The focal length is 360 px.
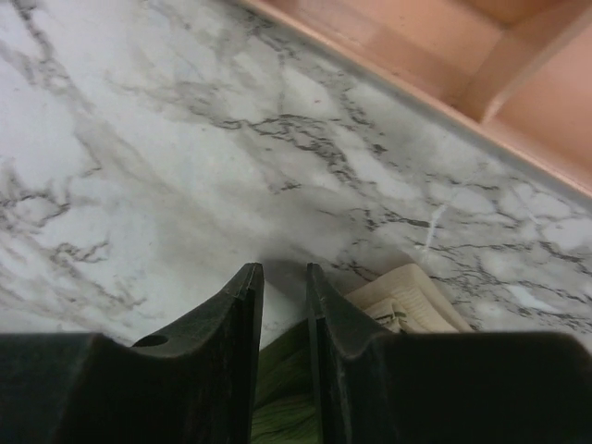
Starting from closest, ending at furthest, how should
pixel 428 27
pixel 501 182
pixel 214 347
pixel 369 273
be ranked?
pixel 214 347
pixel 428 27
pixel 501 182
pixel 369 273

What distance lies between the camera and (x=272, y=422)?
160mm

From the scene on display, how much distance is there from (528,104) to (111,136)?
0.485ft

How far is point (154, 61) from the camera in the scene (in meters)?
0.135

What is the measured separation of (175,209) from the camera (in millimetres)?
155

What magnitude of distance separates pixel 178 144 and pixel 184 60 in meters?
0.031

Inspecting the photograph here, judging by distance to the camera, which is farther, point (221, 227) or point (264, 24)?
point (221, 227)

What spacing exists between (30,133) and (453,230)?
18.1 cm

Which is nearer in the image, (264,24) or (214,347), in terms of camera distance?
(214,347)

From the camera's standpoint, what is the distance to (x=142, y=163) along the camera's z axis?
0.150 m

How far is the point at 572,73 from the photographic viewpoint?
0.090 metres

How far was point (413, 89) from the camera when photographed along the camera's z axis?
0.086 meters

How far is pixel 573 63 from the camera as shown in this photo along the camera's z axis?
0.089 m

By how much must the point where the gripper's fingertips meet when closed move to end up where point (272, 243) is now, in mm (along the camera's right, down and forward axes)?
(-5, -12, 2)

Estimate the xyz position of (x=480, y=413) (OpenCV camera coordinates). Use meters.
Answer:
(0.014, 0.015, 0.028)

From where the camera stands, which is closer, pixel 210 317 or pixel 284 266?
pixel 210 317

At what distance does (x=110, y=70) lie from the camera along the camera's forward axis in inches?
5.48

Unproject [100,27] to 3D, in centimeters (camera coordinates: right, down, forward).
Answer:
(-7.5, -7.4, 13.4)

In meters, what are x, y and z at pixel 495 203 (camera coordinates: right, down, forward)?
(0.071, -0.007, 0.129)

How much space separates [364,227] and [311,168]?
0.031 m

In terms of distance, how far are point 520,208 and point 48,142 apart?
19.2cm

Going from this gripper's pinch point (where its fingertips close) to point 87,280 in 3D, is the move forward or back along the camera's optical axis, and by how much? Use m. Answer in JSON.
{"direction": "forward", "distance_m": 0.028}

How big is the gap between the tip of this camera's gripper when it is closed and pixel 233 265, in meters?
0.025

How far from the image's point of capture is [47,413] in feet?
0.103

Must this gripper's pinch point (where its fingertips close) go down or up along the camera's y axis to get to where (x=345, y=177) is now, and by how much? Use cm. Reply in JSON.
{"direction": "up", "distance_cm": 3.7}

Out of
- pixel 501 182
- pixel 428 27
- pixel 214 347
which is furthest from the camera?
pixel 501 182

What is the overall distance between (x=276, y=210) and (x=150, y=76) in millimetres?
70
